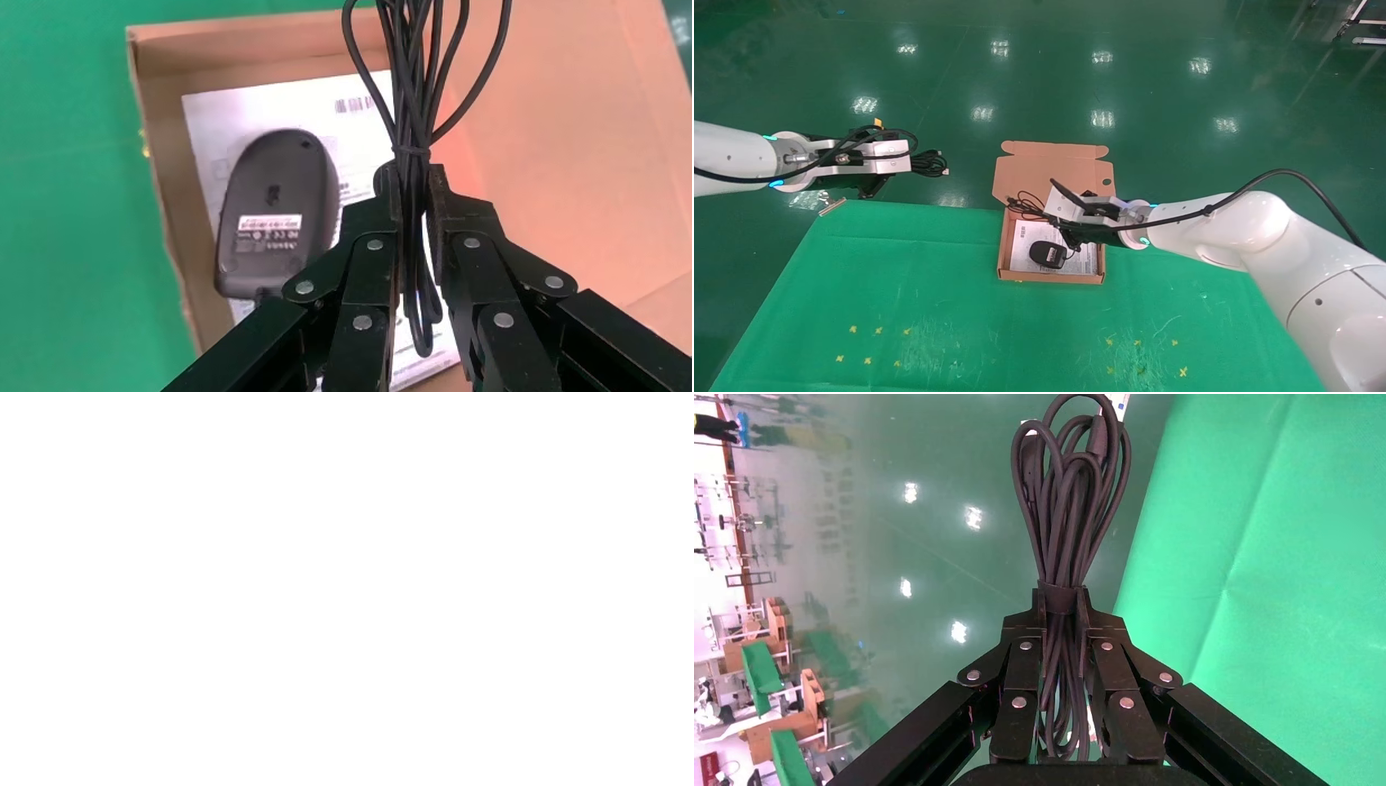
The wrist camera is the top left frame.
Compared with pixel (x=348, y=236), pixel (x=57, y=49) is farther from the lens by 15.9 cm.
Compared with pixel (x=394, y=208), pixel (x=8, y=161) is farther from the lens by 13.1 cm.
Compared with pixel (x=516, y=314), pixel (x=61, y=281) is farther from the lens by 17.5 cm.
